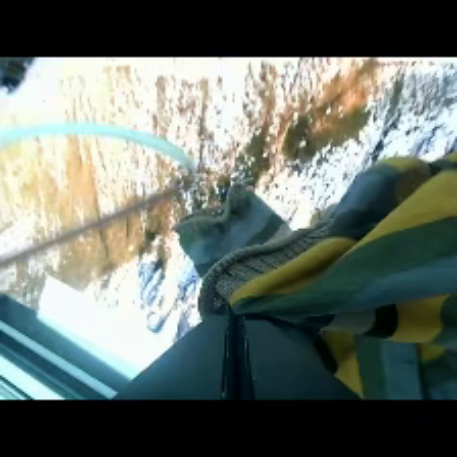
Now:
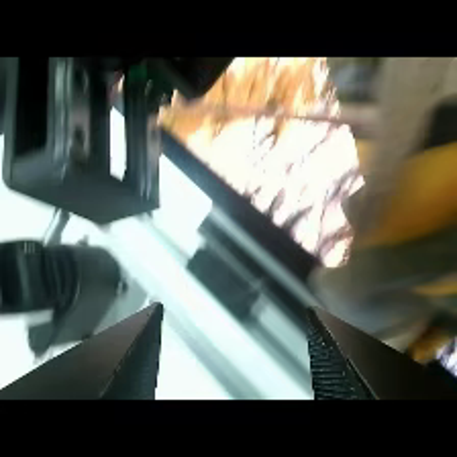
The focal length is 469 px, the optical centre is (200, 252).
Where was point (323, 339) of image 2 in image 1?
on the gripper
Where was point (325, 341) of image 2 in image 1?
on the gripper
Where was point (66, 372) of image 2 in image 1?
on the gripper
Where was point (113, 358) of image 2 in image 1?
on the gripper
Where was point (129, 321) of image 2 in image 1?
on the gripper
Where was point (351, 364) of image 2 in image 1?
on the gripper
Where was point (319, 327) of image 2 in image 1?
on the gripper
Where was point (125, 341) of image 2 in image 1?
on the gripper
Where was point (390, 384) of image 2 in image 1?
on the gripper
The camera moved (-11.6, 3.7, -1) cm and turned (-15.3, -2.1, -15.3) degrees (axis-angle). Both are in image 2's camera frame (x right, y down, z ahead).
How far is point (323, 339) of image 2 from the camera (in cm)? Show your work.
Match in image 1: it moves with the camera, so can't triangulate
Estimated depth ≈ 15.1 cm
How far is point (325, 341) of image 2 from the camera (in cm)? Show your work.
Match in image 1: it moves with the camera, so can't triangulate
Estimated depth ≈ 15.0 cm
